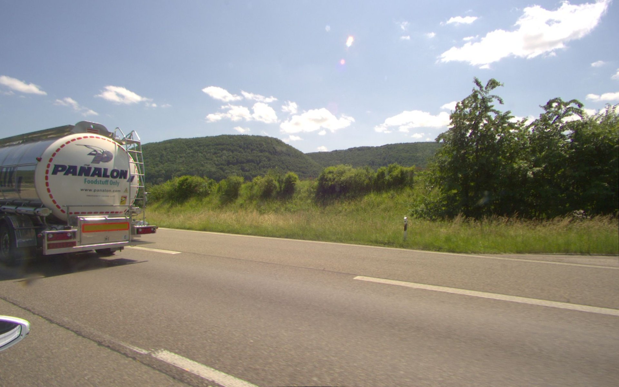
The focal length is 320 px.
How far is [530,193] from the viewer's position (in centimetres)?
1668

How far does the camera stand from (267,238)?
14.1 metres

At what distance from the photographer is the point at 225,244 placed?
11721mm

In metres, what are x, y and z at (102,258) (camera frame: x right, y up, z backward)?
(-5.64, -1.54, -8.62)

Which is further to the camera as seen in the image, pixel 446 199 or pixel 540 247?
pixel 446 199

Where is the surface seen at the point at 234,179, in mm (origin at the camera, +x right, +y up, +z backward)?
(-9291, 2328, -38818)

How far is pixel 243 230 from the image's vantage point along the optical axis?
16.2 m

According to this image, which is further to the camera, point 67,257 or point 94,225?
point 67,257

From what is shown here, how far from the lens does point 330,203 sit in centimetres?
3104

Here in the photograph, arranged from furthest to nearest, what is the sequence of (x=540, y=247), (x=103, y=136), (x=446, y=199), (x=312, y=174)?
(x=312, y=174)
(x=446, y=199)
(x=540, y=247)
(x=103, y=136)

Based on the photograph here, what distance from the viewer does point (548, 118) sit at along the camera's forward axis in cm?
1609

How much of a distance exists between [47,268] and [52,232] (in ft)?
5.30

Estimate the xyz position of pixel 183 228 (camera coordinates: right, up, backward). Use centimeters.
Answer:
(-769, -172, -1922)

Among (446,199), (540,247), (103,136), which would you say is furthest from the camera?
(446,199)

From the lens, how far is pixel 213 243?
12.1 metres

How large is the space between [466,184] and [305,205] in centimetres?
1629

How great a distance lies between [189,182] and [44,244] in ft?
125

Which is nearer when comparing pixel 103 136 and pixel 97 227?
pixel 97 227

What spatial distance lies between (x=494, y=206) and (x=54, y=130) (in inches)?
807

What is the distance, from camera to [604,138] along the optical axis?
1447 centimetres

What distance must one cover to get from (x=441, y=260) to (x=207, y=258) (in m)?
6.41

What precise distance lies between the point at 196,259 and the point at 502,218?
15.3 meters

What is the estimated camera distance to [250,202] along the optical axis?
36042 mm
